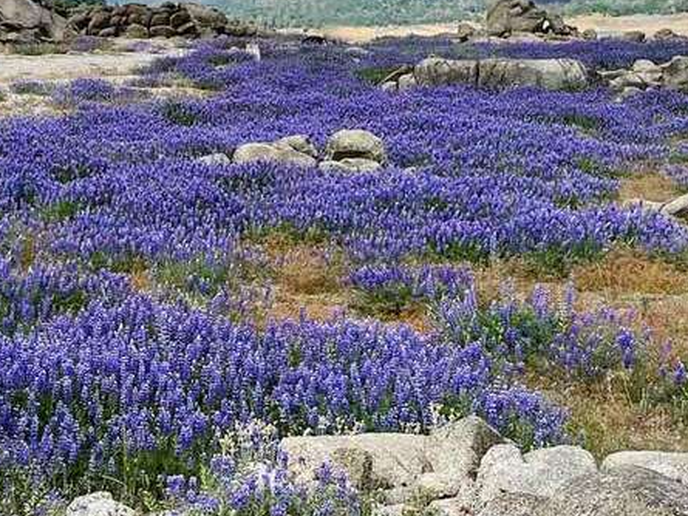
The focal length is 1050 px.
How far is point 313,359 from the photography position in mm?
7442

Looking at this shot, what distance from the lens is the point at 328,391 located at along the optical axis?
6.63 meters

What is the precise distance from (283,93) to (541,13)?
3228 cm

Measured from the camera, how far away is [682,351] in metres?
9.04

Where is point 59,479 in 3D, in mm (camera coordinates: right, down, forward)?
(-1453, 1130, 5312)

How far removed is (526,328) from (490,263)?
2652 millimetres

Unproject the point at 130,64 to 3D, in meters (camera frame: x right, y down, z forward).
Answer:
(-7.29, -6.63, 35.03)

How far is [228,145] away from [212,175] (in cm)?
325

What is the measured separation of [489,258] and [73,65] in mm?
25567

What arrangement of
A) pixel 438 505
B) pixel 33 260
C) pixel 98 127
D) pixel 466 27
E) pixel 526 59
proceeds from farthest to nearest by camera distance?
pixel 466 27 > pixel 526 59 > pixel 98 127 > pixel 33 260 > pixel 438 505

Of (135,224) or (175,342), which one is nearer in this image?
(175,342)

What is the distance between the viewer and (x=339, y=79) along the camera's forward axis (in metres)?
30.8

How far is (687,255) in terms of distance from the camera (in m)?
11.9

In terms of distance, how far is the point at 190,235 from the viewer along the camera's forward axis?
10.9 m

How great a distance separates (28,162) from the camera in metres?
13.8

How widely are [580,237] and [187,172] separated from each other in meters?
5.16

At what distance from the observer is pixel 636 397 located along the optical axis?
26.1 feet

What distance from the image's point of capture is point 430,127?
20471 millimetres

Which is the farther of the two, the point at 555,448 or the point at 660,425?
the point at 660,425

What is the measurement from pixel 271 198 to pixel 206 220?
1342 mm

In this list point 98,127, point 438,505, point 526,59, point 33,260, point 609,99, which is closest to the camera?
point 438,505

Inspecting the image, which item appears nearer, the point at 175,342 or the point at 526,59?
the point at 175,342

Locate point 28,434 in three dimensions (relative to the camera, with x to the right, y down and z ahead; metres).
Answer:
(-1.67, 0.94, 5.47)
